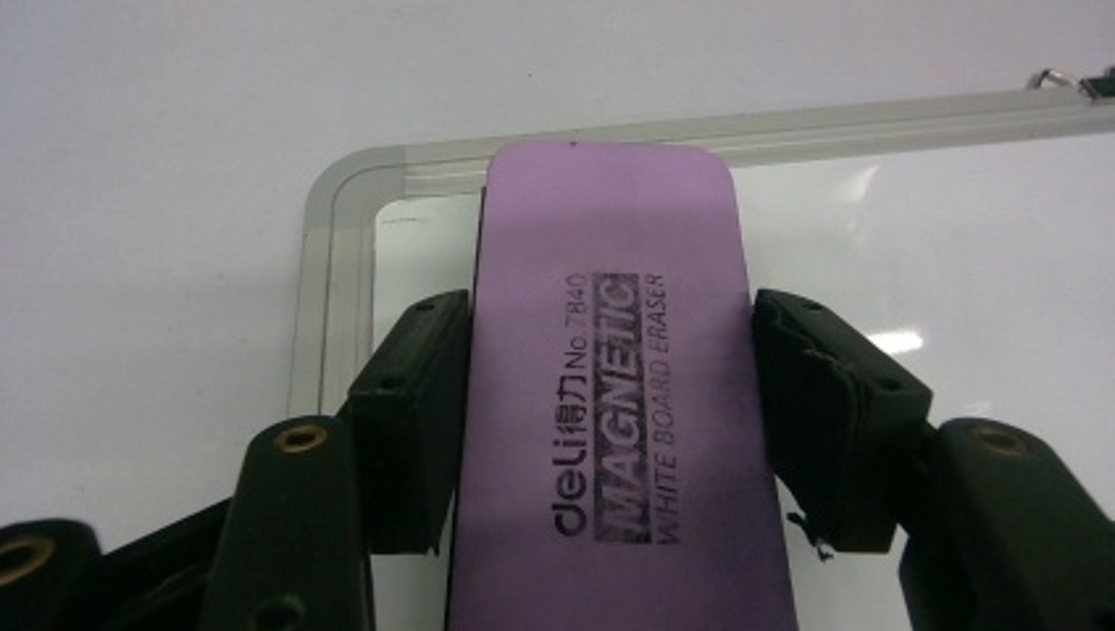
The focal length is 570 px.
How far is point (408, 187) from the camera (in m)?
0.150
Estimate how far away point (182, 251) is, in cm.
15.4
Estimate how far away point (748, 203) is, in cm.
14.7
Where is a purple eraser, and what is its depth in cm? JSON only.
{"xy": [621, 521], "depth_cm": 7.8}
